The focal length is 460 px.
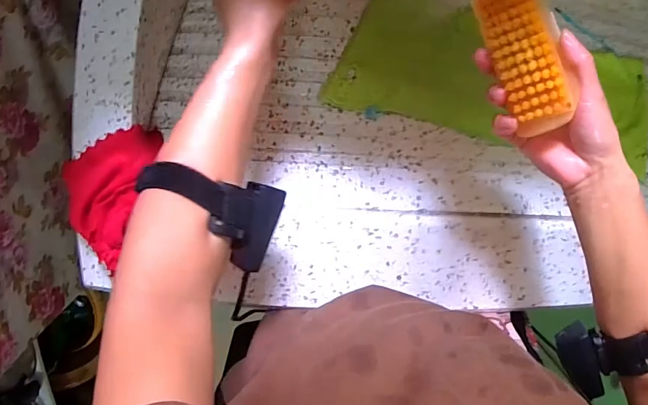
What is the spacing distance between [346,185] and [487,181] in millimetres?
163

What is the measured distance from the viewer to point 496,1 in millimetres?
309

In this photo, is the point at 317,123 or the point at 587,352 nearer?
the point at 587,352

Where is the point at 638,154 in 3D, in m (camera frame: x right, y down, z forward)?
(0.427, -0.063, 0.515)

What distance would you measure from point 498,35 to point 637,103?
39.1 centimetres

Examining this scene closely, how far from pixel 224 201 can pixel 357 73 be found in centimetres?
29.7

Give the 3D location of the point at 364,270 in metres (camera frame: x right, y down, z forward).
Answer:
(0.042, 0.074, 0.489)

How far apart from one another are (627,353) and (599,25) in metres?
0.542

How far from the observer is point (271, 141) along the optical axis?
51.6 centimetres

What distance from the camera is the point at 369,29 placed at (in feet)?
1.862

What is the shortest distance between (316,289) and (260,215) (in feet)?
0.527

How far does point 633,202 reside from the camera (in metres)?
0.289

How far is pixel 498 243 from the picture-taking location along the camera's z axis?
0.482 m

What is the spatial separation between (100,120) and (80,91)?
0.042 meters

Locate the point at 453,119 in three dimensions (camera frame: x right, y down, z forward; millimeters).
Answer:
(154, -100, 528)

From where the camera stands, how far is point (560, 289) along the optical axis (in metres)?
0.494

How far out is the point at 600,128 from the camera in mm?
287

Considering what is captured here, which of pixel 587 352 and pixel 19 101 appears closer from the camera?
pixel 587 352

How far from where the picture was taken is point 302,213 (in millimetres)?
481

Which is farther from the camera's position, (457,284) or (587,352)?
(457,284)

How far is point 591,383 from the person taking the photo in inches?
12.92
